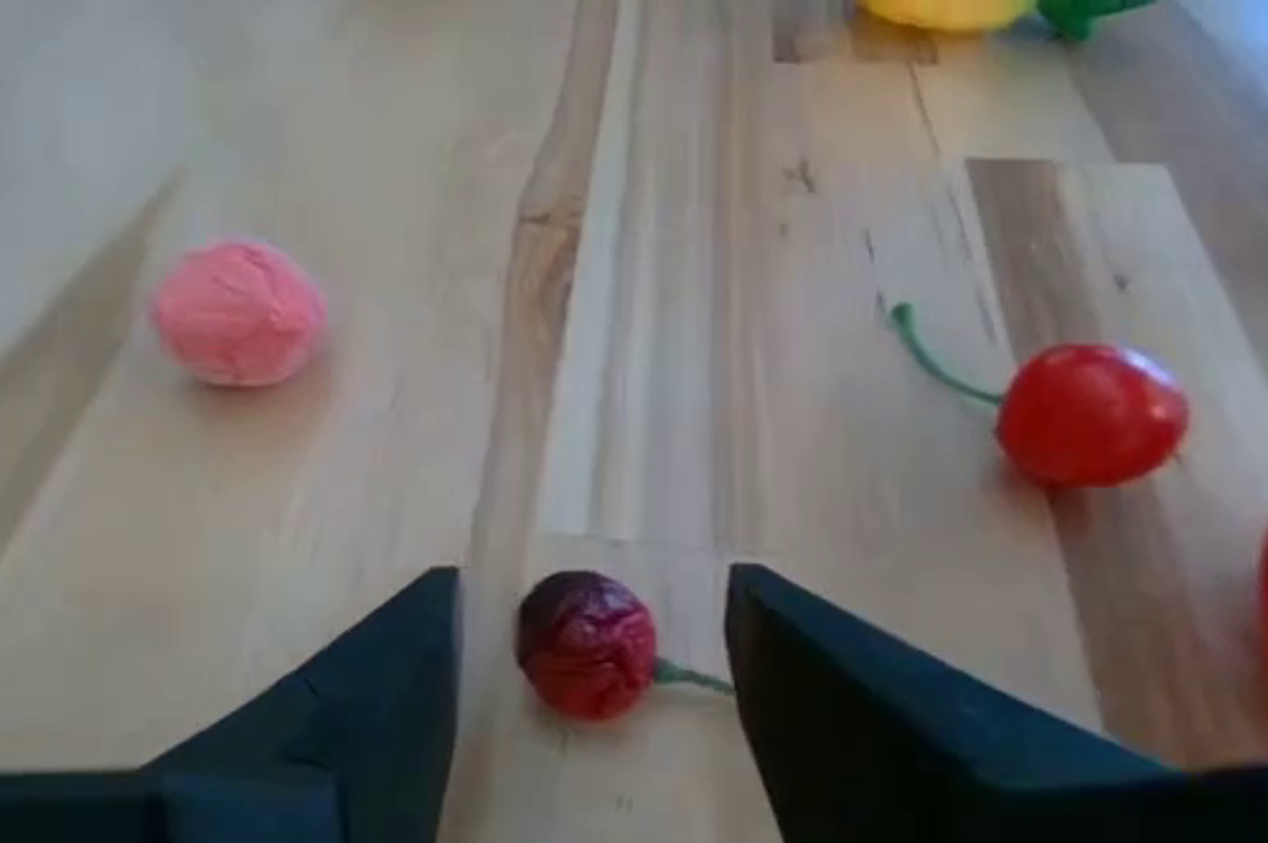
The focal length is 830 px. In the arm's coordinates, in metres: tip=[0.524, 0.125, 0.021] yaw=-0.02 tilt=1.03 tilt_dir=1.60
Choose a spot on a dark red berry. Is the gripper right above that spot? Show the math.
Dark red berry: pixel (588, 646)
Spot straight below the gripper: (601, 627)
Offset right in the image ~ -0.002 m
Offset up in the image ~ -0.002 m
Image right, in the arm's axes = (cos(yaw), sin(yaw)) = (cos(-0.02), sin(-0.02)) = (1.000, -0.020)
Image up, in the arm's axes = (-sin(yaw), cos(yaw)) = (0.020, 1.000)
Move = offset right * image right + offset up * image up = -0.002 * (1.000, -0.020) + (-0.002) * (0.020, 1.000) = (-0.002, -0.002) m
Target = tip + move = (0.524, 0.125) + (-0.002, -0.002) = (0.522, 0.123) m
Length of the move = sqrt((-0.002)**2 + (-0.002)**2) = 0.003 m
Lined up (within 0.02 m)? 0.003 < 0.02, so yes
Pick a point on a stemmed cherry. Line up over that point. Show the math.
Stemmed cherry: pixel (1086, 415)
Spot straight below the gripper: (601, 627)
Offset right in the image ~ 0.077 m
Offset up in the image ~ 0.032 m
Image right, in the arm's axes = (cos(yaw), sin(yaw)) = (cos(-0.02), sin(-0.02)) = (1.000, -0.020)
Image up, in the arm's axes = (-sin(yaw), cos(yaw)) = (0.020, 1.000)
Move = offset right * image right + offset up * image up = 0.077 * (1.000, -0.020) + 0.032 * (0.020, 1.000) = (0.078, 0.030) m
Target = tip + move = (0.524, 0.125) + (0.078, 0.030) = (0.602, 0.155) m
Length of the move = sqrt(0.078**2 + 0.030**2) = 0.084 m
Lined up before the move (within 0.02 m)? 0.084 >= 0.02, so no
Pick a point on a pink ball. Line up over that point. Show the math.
Pink ball: pixel (237, 311)
Spot straight below the gripper: (601, 627)
Offset right in the image ~ -0.062 m
Offset up in the image ~ 0.059 m
Image right, in the arm's axes = (cos(yaw), sin(yaw)) = (cos(-0.02), sin(-0.02)) = (1.000, -0.020)
Image up, in the arm's axes = (-sin(yaw), cos(yaw)) = (0.020, 1.000)
Move = offset right * image right + offset up * image up = -0.062 * (1.000, -0.020) + 0.059 * (0.020, 1.000) = (-0.061, 0.060) m
Target = tip + move = (0.524, 0.125) + (-0.061, 0.060) = (0.463, 0.185) m
Length of the move = sqrt((-0.061)**2 + 0.060**2) = 0.086 m
Lined up before the move (within 0.02 m)? 0.086 >= 0.02, so no
